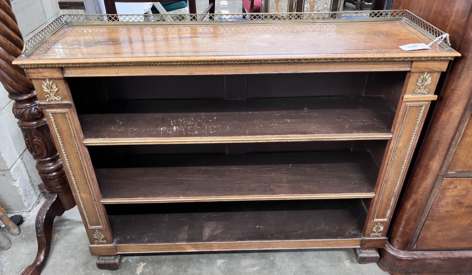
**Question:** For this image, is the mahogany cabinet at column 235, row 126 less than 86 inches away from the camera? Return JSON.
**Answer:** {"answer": true}

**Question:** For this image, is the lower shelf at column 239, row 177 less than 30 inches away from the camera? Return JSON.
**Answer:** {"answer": false}

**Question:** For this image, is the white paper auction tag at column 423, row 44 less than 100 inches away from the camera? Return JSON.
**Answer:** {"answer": true}

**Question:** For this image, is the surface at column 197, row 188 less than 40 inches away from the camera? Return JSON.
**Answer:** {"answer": false}

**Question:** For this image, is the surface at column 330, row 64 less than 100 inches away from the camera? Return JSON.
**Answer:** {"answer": true}

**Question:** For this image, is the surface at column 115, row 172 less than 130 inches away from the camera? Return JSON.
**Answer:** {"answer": true}

